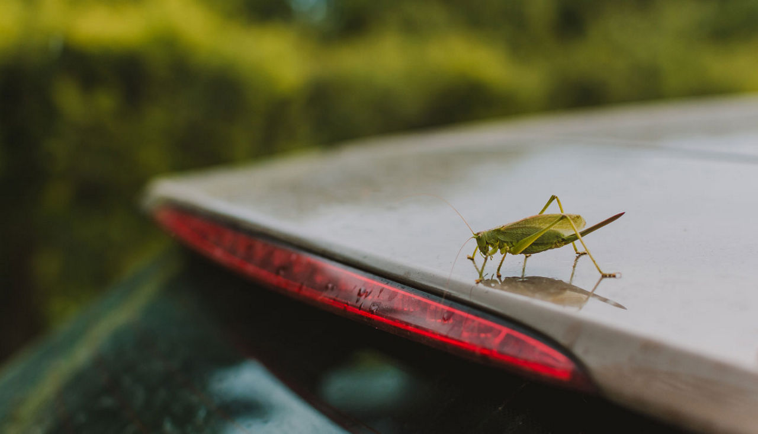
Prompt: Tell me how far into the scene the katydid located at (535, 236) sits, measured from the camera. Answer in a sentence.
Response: The camera is separated from the katydid located at (535, 236) by 0.270 m.

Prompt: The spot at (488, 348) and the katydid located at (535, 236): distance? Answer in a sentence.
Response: The estimated distance from the katydid located at (535, 236) to the spot at (488, 348) is 0.056 m.

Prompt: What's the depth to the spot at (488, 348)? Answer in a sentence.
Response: The depth at the spot at (488, 348) is 0.229 m.

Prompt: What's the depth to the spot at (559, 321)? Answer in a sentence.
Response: The spot at (559, 321) appears at a camera distance of 0.217 m.

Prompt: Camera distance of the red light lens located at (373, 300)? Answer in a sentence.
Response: The distance from the camera to the red light lens located at (373, 300) is 0.260 m.

